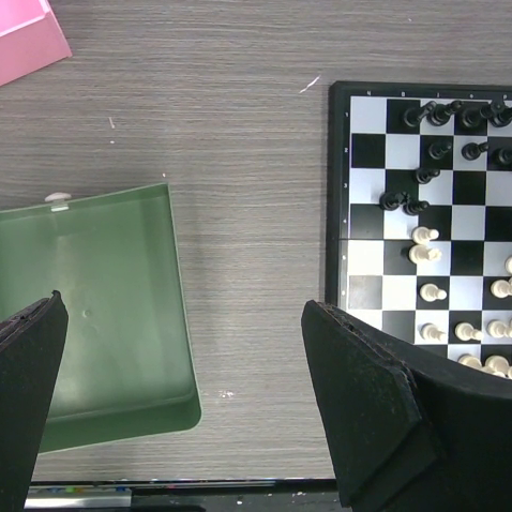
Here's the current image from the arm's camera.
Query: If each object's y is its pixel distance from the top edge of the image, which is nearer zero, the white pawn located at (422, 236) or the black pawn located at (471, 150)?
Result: the black pawn
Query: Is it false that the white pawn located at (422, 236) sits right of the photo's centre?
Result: no
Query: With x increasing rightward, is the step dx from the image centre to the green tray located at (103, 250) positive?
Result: no
